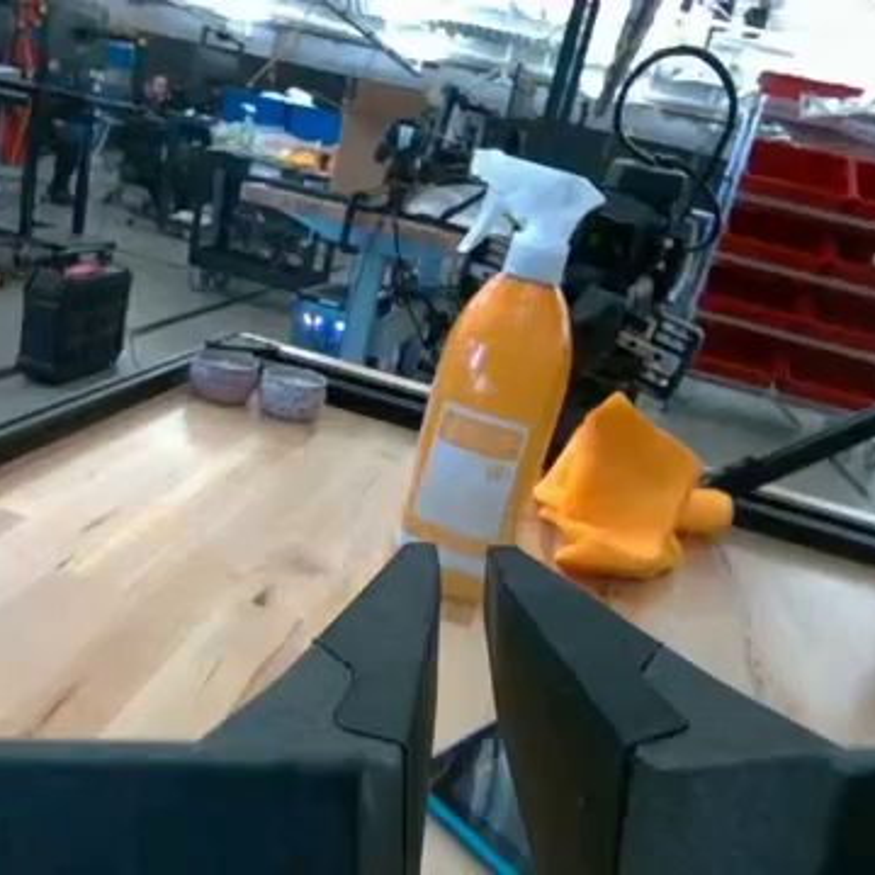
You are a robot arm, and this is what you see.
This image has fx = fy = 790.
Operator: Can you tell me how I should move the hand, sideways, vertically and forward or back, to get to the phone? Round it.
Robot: right: 1 inch, then down: 8 inches, then forward: 7 inches
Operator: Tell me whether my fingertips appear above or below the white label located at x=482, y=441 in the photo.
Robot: below
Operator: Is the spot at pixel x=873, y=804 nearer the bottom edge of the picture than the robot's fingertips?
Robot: yes
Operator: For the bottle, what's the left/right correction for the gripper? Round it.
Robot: right: 2 inches
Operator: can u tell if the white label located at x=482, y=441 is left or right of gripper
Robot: right
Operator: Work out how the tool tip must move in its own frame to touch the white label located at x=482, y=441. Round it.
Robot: right: 2 inches, then down: 4 inches, then forward: 13 inches
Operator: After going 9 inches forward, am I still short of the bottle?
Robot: yes
